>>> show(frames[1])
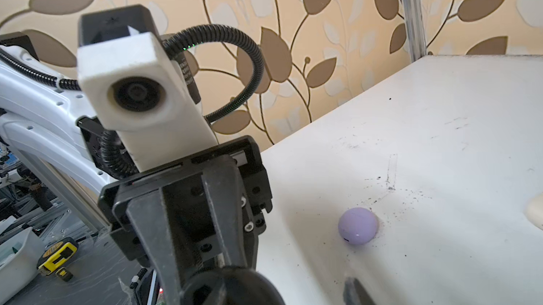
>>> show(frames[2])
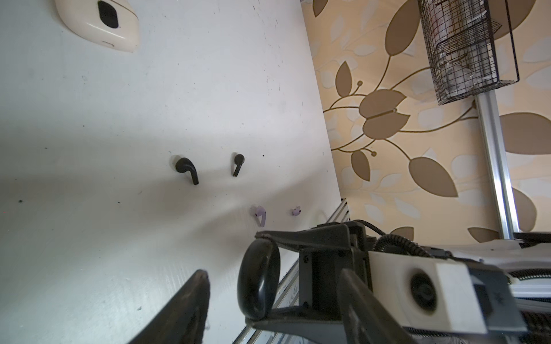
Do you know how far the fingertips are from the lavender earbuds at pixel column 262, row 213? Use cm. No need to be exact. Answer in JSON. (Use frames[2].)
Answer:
{"answer_cm": 21}
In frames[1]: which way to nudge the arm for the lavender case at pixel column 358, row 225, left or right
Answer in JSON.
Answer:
{"answer": "right"}
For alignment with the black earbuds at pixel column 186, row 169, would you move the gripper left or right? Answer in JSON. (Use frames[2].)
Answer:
{"answer": "left"}
